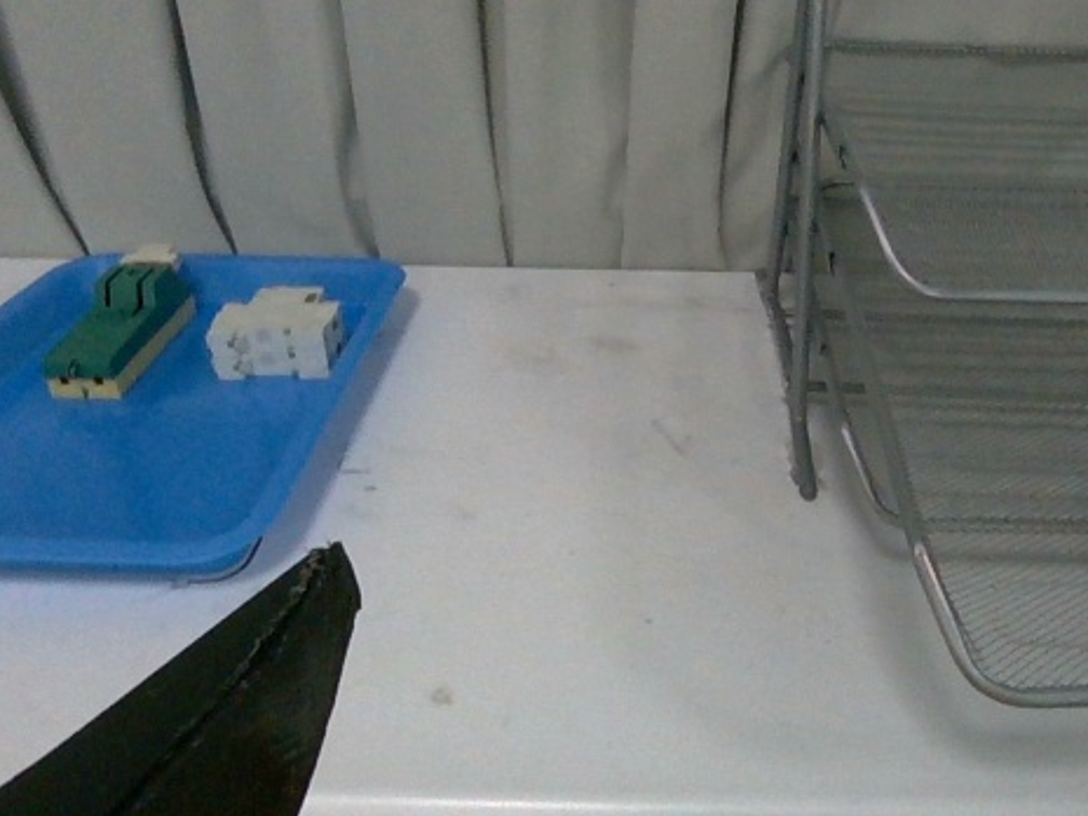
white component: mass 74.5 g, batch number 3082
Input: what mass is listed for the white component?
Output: 74.5 g
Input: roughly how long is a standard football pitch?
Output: A standard football pitch is about 105 metres long.
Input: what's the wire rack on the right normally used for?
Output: It's used for storing or organising items on its tiers.
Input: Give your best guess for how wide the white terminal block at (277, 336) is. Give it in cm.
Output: 8.5
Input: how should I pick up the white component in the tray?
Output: grip it gently by its sides
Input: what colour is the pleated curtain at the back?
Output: pale grey or off-white
